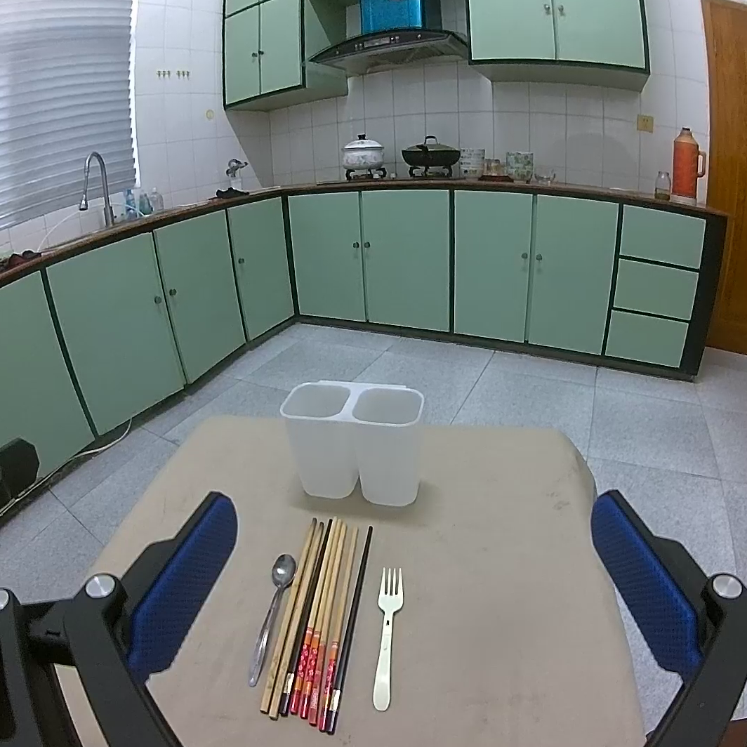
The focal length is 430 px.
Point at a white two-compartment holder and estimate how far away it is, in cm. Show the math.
Location: (348, 432)
Opposite edges: (289, 439), (420, 447)
Size in pixels = √((420 - 289)² + (447 - 439)²) = 131 px
Actual size ≈ 14.4 cm
Depth = focal length · actual size / size in pixels = 430 · 14.4 / 131 = 47.3 cm
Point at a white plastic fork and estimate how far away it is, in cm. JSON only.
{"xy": [391, 594], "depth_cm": 38.4}
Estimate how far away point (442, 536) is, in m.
0.45
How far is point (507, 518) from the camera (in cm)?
47.1
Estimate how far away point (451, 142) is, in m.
2.15
